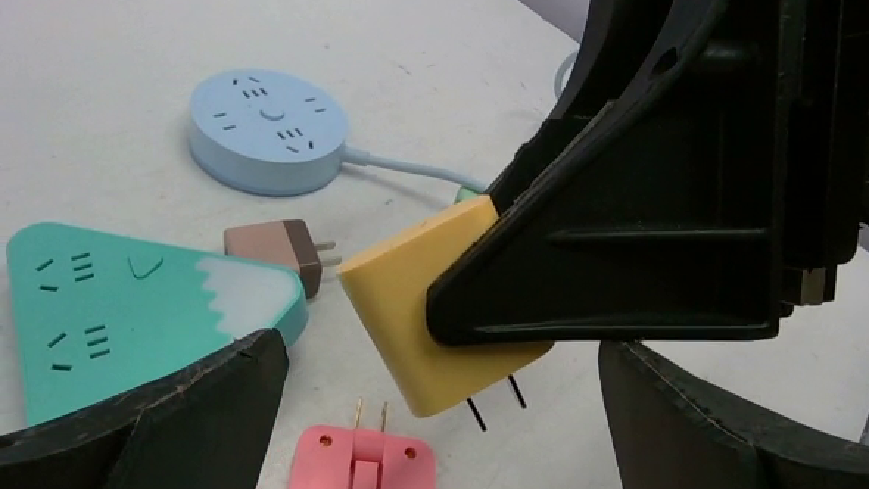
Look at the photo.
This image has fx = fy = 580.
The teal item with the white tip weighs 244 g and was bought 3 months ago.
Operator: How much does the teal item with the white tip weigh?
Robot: The teal item with the white tip weighs 244 g.
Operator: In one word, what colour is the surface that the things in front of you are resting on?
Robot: White
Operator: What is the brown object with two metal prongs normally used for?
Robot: Charging electronic devices
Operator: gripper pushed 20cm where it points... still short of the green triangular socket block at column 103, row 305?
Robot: no
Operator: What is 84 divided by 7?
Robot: It is 12
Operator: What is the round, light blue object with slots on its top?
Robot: It is a round power strip with several sockets.
